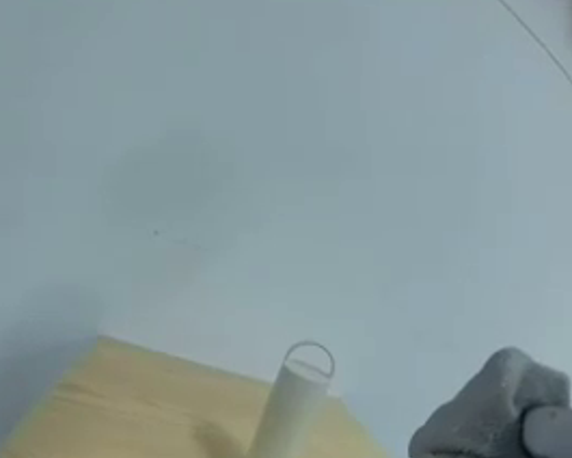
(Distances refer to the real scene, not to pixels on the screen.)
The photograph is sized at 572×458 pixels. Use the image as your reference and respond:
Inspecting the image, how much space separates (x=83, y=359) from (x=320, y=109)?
701 mm

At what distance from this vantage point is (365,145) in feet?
2.58

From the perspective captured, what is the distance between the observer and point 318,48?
2.510 ft

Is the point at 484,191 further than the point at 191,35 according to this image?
Yes

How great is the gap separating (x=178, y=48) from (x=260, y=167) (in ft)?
1.03

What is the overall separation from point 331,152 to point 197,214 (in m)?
0.33

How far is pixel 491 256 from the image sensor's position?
0.88m

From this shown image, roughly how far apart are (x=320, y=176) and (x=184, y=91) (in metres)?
0.34

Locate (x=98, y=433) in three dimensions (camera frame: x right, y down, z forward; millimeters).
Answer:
(-245, 235, 331)

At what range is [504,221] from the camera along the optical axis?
2.945ft

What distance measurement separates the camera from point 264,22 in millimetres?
737

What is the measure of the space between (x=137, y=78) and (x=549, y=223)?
1.29 m

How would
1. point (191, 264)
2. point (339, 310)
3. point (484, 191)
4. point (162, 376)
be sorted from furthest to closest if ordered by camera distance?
point (484, 191) > point (339, 310) > point (191, 264) > point (162, 376)

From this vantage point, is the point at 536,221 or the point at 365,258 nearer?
the point at 365,258

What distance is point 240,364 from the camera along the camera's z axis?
2.307ft

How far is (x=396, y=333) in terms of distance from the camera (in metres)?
0.80

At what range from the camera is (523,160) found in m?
0.92

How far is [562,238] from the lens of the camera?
979mm

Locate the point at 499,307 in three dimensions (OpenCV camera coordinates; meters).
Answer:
(0.692, 0.229, 0.893)

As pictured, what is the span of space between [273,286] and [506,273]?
2.476 feet

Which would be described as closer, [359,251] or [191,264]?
[191,264]

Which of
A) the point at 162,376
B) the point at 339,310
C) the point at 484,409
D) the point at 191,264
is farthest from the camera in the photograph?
the point at 339,310

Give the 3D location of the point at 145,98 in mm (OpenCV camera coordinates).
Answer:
(-290, -277, 677)
